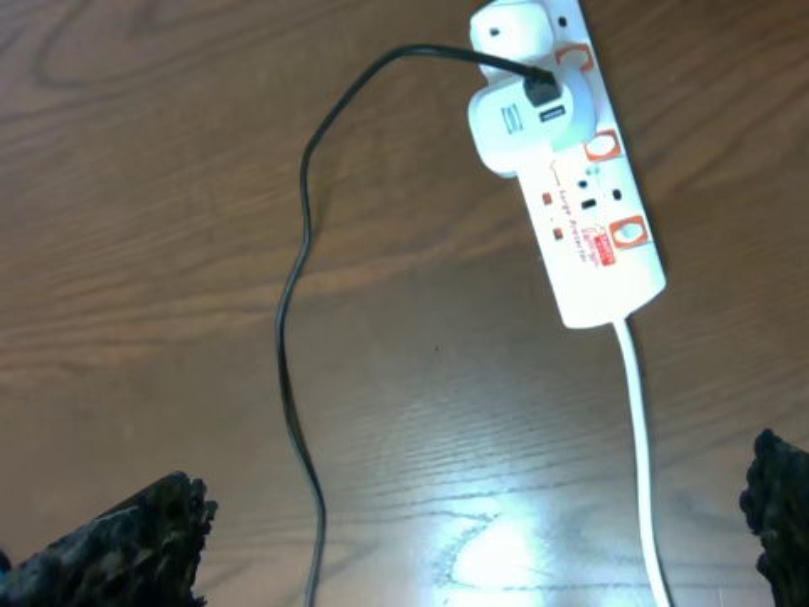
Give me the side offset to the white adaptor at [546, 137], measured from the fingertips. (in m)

right by 0.049

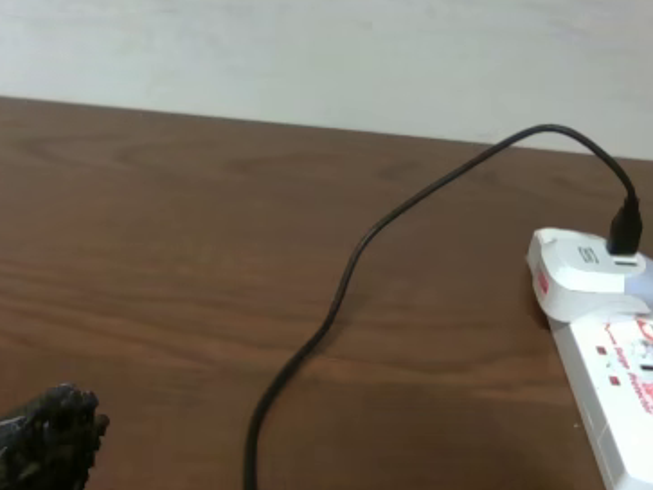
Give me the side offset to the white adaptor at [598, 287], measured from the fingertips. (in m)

right by 0.129

